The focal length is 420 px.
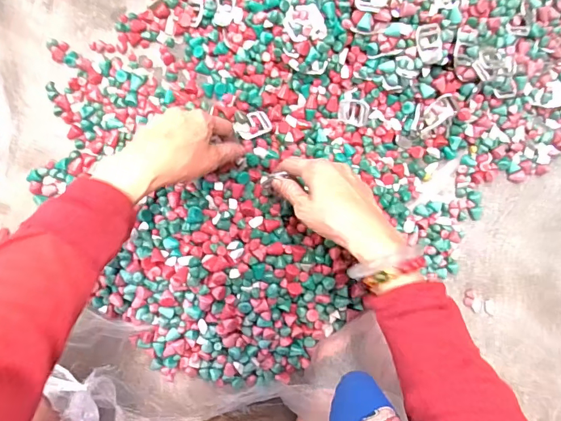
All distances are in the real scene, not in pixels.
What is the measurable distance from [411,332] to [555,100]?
1.200 feet

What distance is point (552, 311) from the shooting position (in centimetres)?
50.1

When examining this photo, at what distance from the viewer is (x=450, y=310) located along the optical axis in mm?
307

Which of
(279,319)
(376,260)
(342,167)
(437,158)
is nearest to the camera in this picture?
(376,260)

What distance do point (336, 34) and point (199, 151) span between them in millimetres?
205

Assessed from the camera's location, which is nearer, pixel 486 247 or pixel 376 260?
pixel 376 260

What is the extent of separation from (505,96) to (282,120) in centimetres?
25.4

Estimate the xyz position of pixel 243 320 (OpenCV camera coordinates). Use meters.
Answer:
(-0.040, 0.117, 0.447)

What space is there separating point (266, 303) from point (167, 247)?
0.387ft

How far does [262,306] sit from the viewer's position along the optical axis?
1.446 feet

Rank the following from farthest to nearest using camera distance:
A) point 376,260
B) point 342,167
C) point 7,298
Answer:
point 342,167 → point 376,260 → point 7,298

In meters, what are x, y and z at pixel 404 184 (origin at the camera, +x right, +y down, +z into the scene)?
(0.149, -0.032, 0.506)

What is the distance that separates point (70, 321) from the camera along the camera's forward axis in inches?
11.21

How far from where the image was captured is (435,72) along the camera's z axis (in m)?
0.465

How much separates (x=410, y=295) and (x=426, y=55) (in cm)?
26.4

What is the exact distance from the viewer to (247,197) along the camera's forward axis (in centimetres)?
45.0

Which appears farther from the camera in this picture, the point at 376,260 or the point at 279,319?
the point at 279,319

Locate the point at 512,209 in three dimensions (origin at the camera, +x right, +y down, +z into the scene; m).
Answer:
(0.286, -0.002, 0.519)

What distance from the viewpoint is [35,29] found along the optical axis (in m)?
0.481

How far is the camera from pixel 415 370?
0.309 metres

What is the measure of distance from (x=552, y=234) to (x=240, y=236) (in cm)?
37.5

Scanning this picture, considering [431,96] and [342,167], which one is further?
[431,96]

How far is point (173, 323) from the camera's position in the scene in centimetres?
45.1
